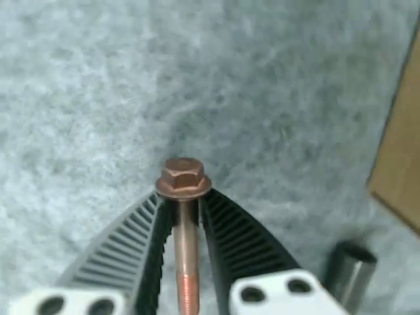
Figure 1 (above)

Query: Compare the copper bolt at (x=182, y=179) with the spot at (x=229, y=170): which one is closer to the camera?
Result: The copper bolt at (x=182, y=179).
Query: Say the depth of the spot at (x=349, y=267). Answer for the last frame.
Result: 5.4 inches.
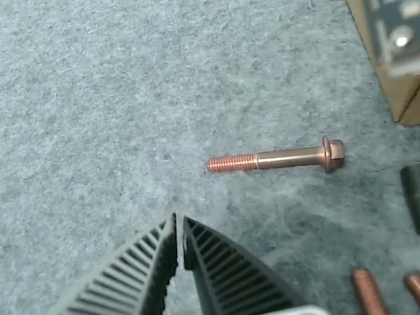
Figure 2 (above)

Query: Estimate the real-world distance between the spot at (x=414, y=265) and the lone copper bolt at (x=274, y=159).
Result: 3.1 inches.
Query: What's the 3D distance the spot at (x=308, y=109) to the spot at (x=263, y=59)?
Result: 1.8 inches.
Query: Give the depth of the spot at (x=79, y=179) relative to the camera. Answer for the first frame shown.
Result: 5.3 inches.
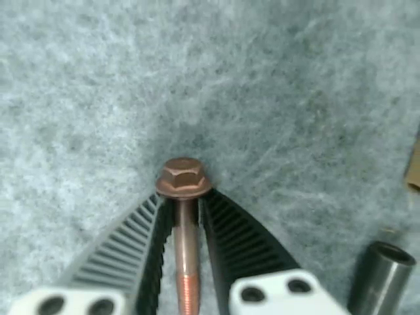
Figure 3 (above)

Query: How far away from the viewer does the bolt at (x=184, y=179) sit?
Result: 4.4 inches.
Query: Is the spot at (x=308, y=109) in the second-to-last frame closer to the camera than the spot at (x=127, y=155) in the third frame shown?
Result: Nope.
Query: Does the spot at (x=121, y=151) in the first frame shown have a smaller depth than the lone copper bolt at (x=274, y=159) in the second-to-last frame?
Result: Yep.
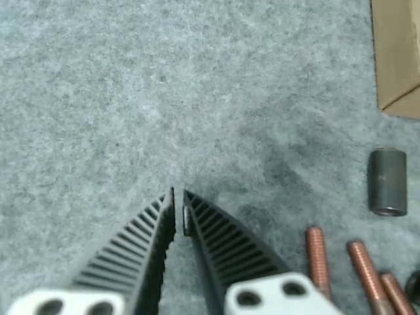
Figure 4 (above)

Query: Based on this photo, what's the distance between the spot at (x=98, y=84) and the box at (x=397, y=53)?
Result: 6.7 inches.
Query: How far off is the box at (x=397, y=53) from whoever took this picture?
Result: 6.4 inches.
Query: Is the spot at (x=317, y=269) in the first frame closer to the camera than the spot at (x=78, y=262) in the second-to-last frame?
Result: Nope.
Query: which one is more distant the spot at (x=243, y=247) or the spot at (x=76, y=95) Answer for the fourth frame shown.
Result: The spot at (x=76, y=95).
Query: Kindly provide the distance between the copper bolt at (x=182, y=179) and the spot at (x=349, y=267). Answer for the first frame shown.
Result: 3.6 inches.
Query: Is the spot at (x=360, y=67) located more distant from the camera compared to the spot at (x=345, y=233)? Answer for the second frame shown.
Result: Yep.
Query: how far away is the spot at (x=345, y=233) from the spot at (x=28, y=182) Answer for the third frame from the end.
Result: 7.1 inches.
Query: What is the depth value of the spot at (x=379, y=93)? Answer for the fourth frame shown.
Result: 6.9 inches.
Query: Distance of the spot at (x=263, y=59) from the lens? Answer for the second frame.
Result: 8.5 inches.
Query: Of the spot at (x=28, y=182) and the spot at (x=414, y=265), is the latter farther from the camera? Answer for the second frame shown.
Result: Nope.
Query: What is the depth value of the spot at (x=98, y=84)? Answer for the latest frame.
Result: 6.9 inches.
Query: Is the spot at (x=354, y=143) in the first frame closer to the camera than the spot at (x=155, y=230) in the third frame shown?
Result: Nope.
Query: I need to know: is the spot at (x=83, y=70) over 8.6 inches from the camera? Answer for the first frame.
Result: Nope.
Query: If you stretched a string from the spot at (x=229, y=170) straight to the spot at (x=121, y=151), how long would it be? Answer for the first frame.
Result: 1.9 inches.
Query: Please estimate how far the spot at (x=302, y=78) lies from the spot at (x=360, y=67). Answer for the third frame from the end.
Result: 1.3 inches.
